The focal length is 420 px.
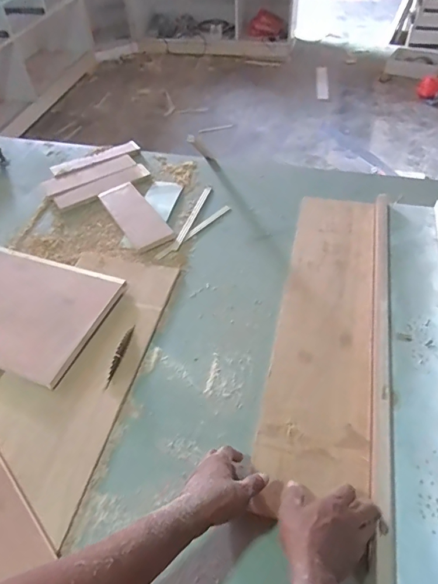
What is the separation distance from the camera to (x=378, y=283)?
85.2 cm

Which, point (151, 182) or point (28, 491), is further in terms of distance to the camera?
point (151, 182)

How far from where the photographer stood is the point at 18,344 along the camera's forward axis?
79.7cm

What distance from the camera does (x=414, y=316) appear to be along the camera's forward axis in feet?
2.576

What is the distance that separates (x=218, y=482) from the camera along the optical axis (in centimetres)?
49.4

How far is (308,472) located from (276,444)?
6.1 centimetres

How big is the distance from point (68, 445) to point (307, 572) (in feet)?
1.329

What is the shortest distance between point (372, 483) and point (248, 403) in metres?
0.218

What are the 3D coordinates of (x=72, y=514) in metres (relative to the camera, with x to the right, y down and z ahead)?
(-0.208, 0.317, 0.600)

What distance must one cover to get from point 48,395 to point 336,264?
2.028 ft

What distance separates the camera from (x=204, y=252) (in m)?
0.954

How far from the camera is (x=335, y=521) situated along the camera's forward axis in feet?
1.609

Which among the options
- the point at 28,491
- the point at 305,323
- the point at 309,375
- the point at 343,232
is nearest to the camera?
the point at 28,491

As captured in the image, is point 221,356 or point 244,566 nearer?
point 244,566

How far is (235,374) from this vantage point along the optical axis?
0.748 m

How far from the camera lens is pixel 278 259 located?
93.1cm

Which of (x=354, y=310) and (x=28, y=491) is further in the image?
(x=354, y=310)

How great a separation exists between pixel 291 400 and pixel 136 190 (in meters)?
0.683

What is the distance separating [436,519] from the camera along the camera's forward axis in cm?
56.4

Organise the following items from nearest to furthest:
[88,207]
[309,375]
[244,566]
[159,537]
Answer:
1. [159,537]
2. [244,566]
3. [309,375]
4. [88,207]

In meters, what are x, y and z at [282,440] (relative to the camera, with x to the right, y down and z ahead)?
(0.099, 0.231, 0.657)

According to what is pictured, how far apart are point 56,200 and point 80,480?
2.480 feet

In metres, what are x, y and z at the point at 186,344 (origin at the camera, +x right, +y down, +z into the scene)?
(-0.062, 0.099, 0.793)
